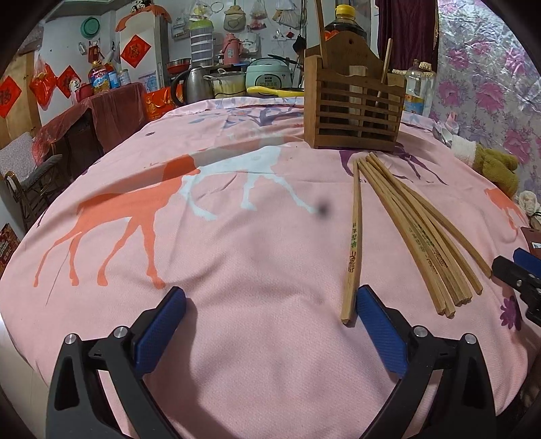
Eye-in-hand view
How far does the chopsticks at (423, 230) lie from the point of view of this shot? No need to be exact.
Around 15 cm.
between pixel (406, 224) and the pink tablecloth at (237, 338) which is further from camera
Probably pixel (406, 224).
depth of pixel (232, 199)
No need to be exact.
Around 18 cm.
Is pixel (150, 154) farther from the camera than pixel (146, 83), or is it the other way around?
Pixel (146, 83) is farther.
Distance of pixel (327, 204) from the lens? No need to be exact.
18 cm or so.
